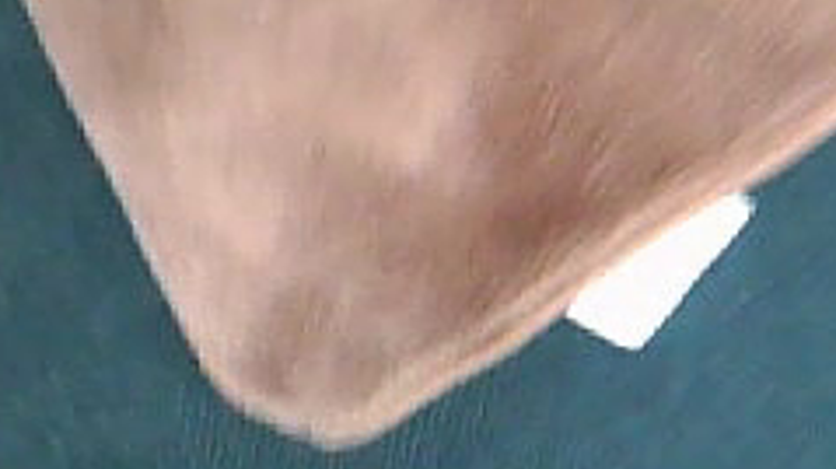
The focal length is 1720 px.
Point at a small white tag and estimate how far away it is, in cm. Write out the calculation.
Pixel: (624, 306)
Edges: (596, 334), (737, 193)
Span in pixels = √((737 − 596)² + (334 − 193)²) = 199 px
Real span ≈ 3.2 cm
Depth = focal length × real span ÷ span in pixels = 1720 × 3.2 ÷ 199 = 27.7 cm
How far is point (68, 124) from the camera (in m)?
0.257
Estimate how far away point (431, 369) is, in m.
0.270
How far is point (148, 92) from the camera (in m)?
0.253
